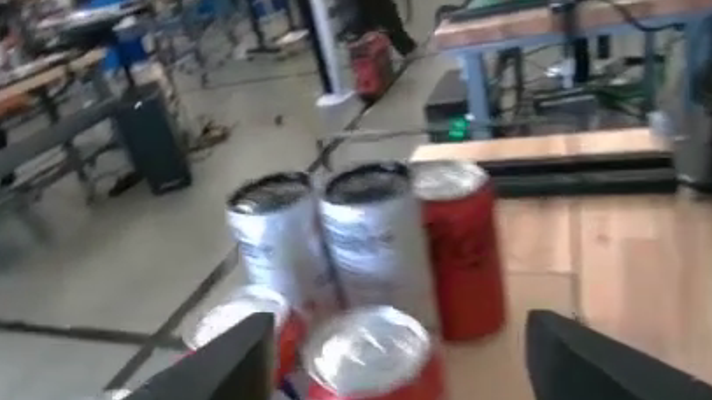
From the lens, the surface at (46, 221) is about 3.6 m away.
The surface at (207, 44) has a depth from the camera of 5.5 m.
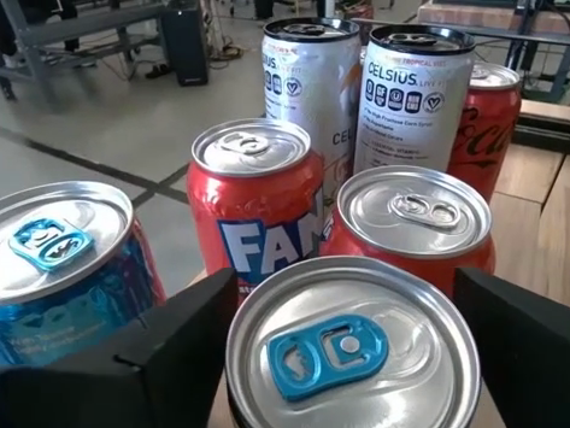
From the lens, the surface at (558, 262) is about 0.3 m away.
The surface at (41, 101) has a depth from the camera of 3.2 m.
